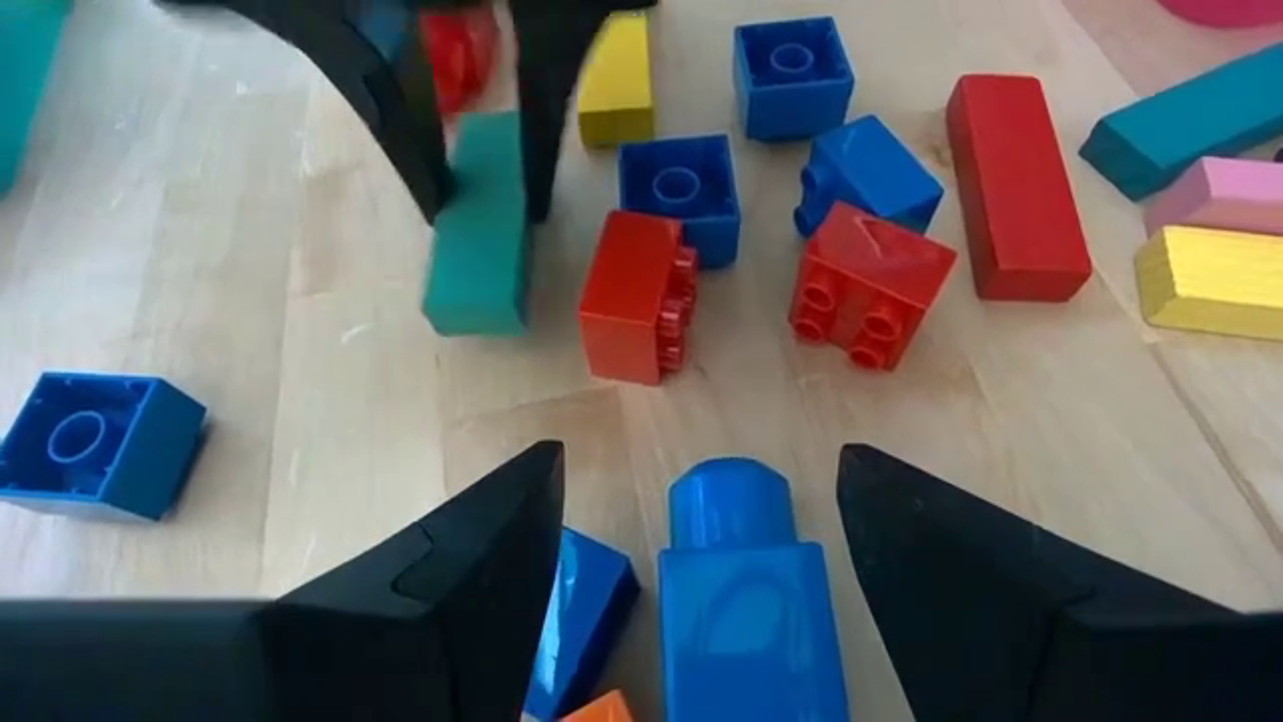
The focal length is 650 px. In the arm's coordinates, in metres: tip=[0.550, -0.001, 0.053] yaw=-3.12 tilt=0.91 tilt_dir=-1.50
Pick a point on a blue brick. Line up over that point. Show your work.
Blue brick: at (732, 590)
Spot straight below the gripper: (706, 525)
Offset right in the image ≈ 0.004 m
Offset up in the image ≈ -0.013 m
Image right, in the arm's axes = (cos(yaw), sin(yaw)) = (cos(-3.12), sin(-3.12)) = (-1.000, -0.022)
Image up, in the arm's axes = (-sin(yaw), cos(yaw)) = (0.022, -1.000)
Move = offset right × image right + offset up × image up = 0.004 × (-1.000, -0.022) + (-0.013) × (0.022, -1.000) = (-0.004, 0.013) m
Target = tip + move = (0.550, -0.001) + (-0.004, 0.013) = (0.546, 0.012) m
Distance to move = √((-0.004)² + 0.013²) = 0.014 m
Lined up to begin with (within 0.02 m)? 0.014 < 0.02, so yes
